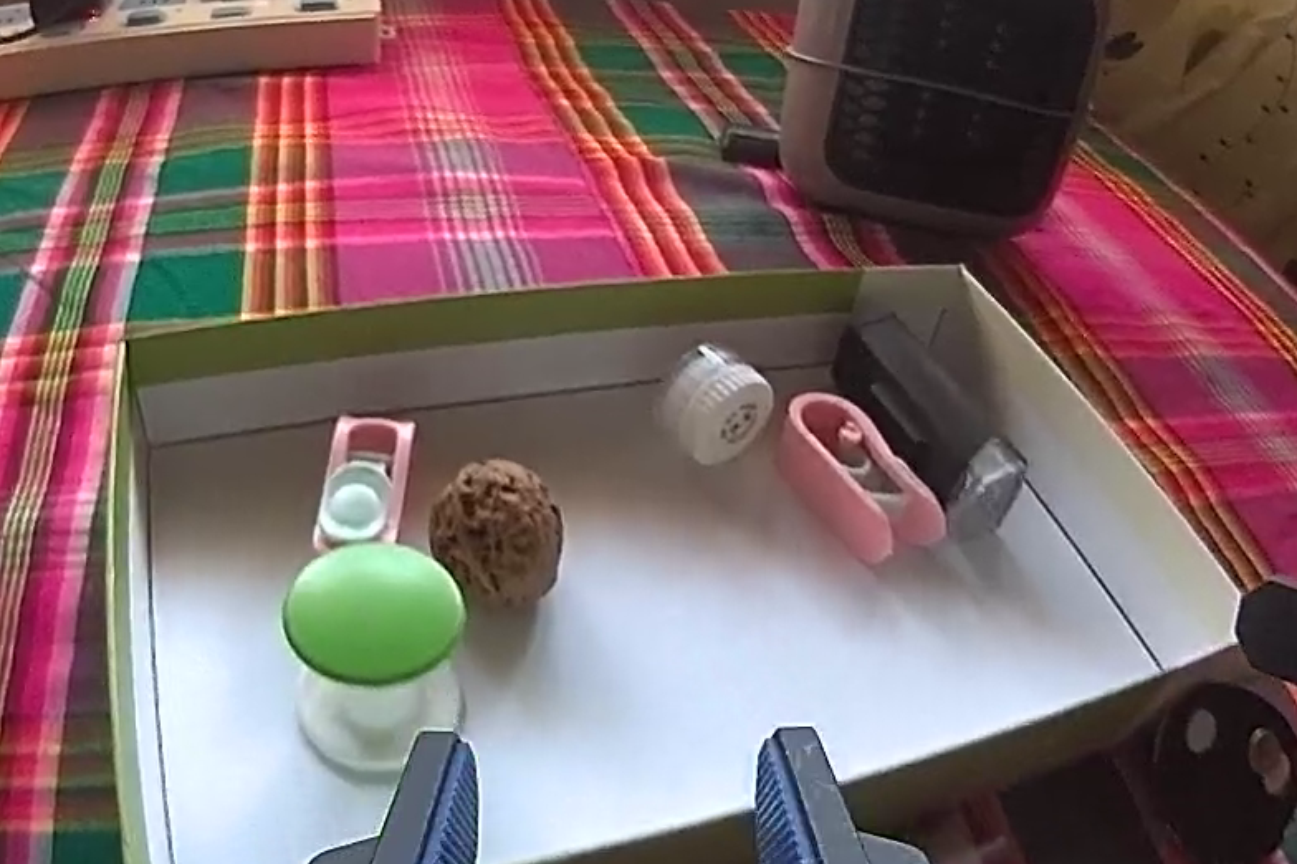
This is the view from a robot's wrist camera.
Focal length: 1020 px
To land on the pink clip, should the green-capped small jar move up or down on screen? Up
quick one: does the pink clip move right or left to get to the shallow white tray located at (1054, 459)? Right
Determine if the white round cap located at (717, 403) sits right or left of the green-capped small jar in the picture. Right
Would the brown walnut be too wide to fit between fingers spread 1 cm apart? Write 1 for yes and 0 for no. 1
